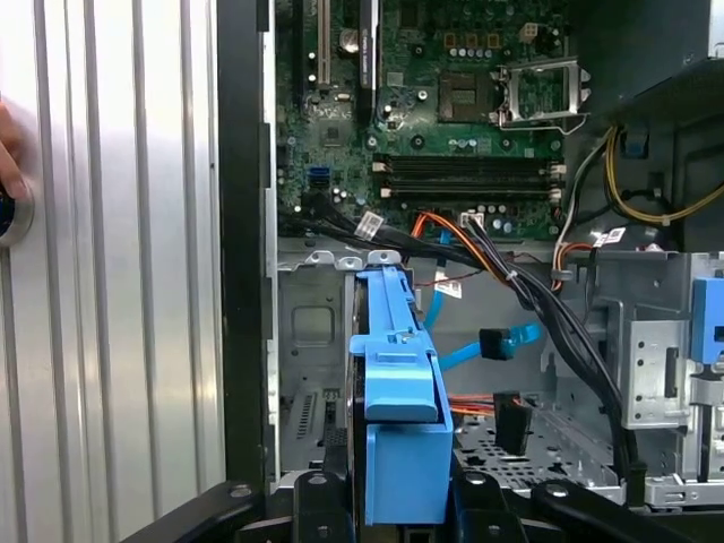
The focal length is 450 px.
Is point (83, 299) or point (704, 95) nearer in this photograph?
point (704, 95)

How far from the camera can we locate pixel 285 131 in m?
0.367

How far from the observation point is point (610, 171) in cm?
35.8

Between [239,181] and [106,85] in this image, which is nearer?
[239,181]

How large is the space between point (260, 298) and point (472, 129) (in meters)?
0.250

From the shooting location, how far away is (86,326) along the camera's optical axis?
391 millimetres

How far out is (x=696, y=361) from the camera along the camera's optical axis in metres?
0.242

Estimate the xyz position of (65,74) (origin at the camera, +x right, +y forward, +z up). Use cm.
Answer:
(-25.1, 37.8, 17.3)

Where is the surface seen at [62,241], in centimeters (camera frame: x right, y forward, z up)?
(-25.8, 38.6, 3.1)

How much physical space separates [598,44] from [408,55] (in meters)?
0.146

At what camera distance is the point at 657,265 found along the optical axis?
26.8cm

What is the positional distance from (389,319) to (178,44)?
1.169 ft

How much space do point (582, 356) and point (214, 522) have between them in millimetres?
257

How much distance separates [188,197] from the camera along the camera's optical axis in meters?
0.389

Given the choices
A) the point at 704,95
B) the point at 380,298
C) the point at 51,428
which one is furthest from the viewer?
the point at 51,428

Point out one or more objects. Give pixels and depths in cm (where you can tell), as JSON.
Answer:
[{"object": "motherboard", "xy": [453, 112], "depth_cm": 37.4}, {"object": "blue data cable", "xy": [488, 345]}]

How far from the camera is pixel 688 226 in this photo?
379 mm

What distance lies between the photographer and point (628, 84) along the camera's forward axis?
1.007ft
